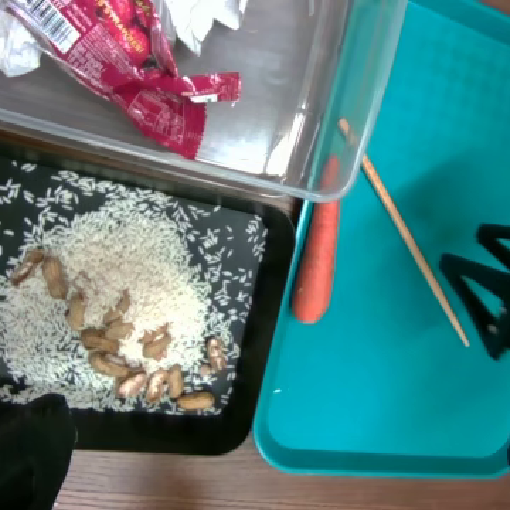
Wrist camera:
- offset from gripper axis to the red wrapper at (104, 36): Left 11.1 cm, then up 7.0 cm.
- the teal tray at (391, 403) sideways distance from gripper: Right 9.0 cm.
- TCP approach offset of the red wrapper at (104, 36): 22.6 cm.
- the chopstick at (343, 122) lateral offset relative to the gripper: Right 3.3 cm.
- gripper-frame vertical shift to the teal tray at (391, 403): Down 23.3 cm.
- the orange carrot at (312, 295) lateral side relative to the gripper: Right.
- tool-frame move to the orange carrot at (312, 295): Right 1.5 cm, then down 10.9 cm, then forward 23.2 cm.
